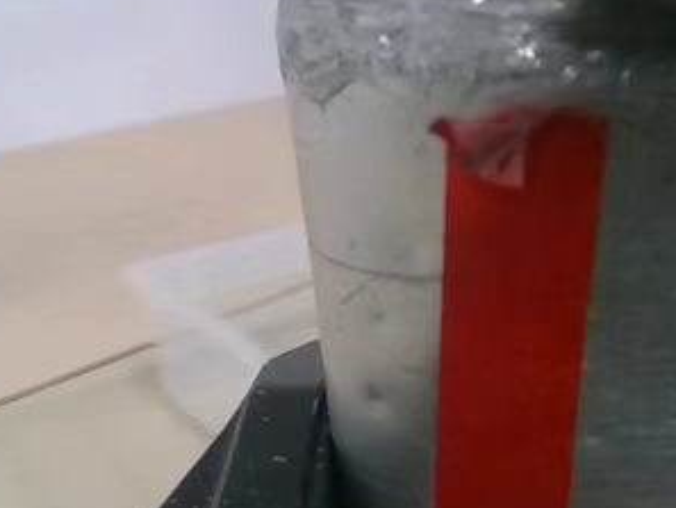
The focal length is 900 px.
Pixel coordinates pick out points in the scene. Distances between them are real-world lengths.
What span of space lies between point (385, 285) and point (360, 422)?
1.2cm

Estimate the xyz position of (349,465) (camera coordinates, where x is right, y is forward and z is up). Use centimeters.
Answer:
(0.1, 7.2, -1.7)

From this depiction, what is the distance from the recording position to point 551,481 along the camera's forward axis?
0.199 feet

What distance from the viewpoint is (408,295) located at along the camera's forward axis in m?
0.061

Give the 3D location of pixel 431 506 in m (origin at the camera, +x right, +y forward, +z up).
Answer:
(0.007, 0.067, -0.019)

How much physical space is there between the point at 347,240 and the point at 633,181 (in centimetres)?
2.1

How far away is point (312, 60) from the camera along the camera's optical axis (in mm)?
63

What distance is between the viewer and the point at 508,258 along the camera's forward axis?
5.7 centimetres

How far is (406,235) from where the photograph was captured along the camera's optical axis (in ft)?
0.198

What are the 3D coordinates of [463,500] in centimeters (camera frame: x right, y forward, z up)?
(0.9, 6.3, -1.8)

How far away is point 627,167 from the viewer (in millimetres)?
54

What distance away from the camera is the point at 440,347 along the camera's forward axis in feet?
0.198

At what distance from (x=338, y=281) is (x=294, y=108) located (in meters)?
0.013

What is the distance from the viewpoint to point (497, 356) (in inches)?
2.32

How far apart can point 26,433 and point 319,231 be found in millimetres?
231

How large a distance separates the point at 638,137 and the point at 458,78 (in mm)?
12

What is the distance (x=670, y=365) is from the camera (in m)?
0.058
